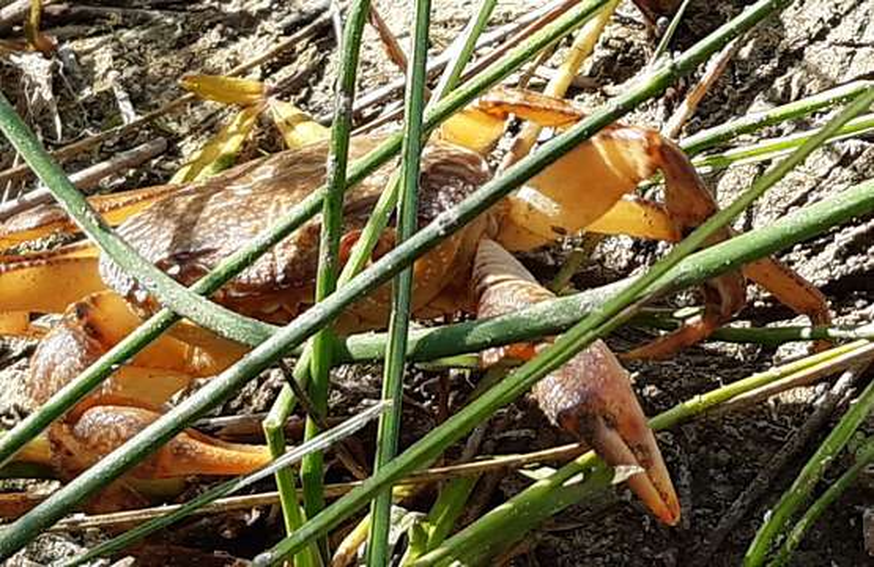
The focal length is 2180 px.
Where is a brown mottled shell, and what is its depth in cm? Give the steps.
Pixel: (259, 207)
Endpoints: (101, 266), (482, 159)
Size in the image = sqrt((482 - 101)^2 + (266 - 159)^2) = 396 px
True size: about 4.0 cm
Depth = focal length * true size / size in the image = 2180 * 4.0 / 396 = 22.0 cm
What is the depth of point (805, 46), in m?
0.249
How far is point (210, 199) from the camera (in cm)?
22.5
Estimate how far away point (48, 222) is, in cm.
24.4
